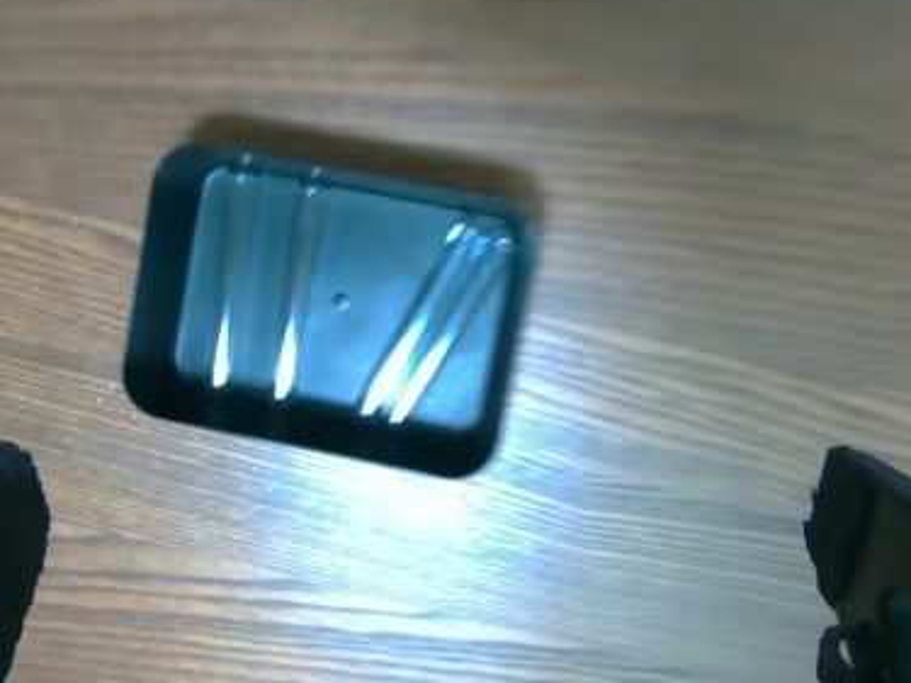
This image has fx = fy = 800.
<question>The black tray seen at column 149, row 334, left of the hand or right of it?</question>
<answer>Left.</answer>
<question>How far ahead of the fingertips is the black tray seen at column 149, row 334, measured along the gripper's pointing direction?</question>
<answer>Approximately 22.4 cm.</answer>
